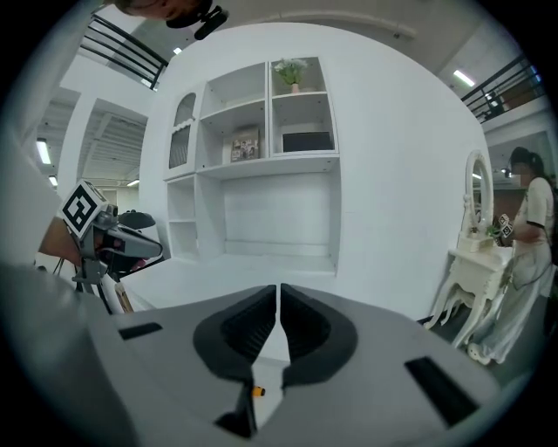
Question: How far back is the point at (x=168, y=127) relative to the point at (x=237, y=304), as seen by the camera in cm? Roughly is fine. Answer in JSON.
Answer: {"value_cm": 53}

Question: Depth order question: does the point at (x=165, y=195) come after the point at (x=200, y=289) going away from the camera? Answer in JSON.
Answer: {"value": true}

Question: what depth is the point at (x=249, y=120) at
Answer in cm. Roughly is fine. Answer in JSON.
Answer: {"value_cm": 64}

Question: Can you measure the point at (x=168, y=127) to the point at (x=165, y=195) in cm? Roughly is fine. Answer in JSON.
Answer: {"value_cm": 46}

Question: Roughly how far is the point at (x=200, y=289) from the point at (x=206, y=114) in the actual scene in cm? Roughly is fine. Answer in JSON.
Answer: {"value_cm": 92}

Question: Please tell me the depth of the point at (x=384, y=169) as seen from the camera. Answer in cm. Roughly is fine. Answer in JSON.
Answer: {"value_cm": 55}

